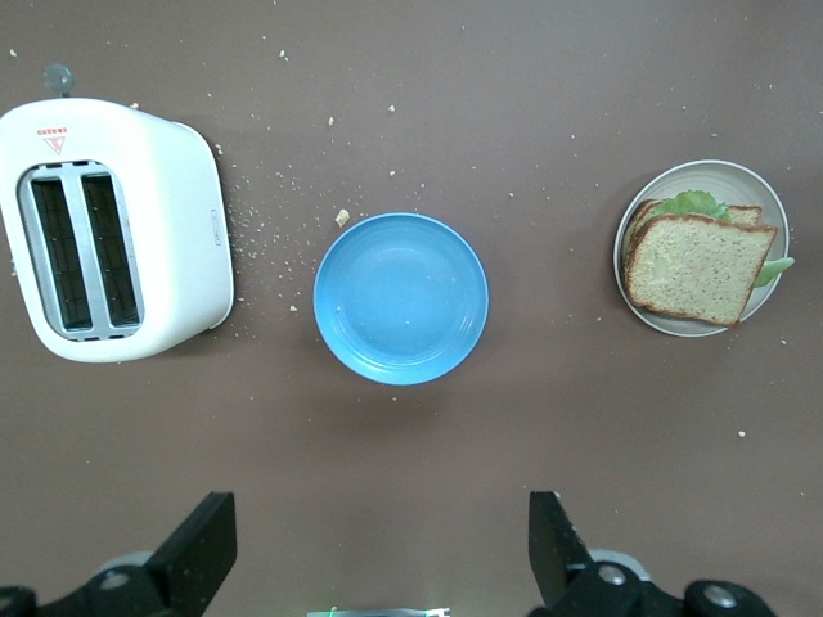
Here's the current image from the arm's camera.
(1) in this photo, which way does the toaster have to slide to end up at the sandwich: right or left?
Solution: Right.
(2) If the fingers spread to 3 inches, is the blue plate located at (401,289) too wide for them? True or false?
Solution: True.
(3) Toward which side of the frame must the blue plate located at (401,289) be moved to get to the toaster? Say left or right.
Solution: Left.
